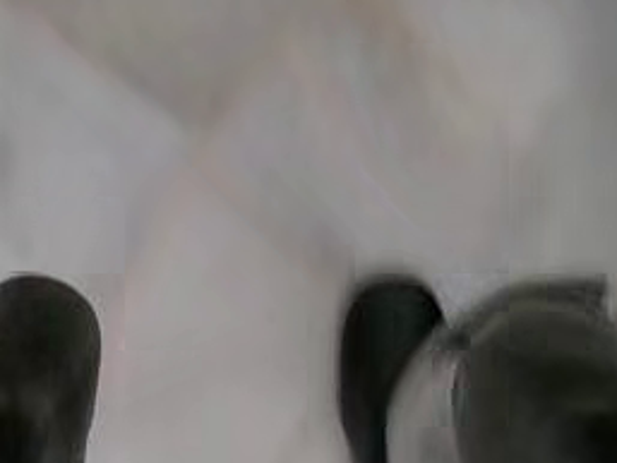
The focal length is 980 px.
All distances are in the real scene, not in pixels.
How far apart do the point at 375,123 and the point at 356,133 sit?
0.01m

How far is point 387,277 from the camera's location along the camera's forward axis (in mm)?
631

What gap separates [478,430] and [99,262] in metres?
0.54

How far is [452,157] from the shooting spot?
0.64 m

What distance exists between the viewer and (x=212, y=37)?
624mm

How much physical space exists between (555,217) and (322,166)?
0.15m

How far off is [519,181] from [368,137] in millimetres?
100

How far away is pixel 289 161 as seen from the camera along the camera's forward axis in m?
0.63

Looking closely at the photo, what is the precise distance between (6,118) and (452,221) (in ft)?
0.96

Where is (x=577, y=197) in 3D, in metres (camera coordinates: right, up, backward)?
(0.170, 0.020, -0.646)

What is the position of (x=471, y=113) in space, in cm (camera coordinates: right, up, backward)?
(10.1, 7.3, -63.9)

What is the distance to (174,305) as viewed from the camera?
0.62 m

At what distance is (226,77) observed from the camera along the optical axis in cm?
62.5

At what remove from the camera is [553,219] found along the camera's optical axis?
644mm

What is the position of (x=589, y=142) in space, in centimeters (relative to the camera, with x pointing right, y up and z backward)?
(17.6, 5.5, -64.7)

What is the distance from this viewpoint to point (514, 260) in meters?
0.64

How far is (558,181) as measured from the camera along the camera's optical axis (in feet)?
2.12

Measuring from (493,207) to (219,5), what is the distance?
0.706ft
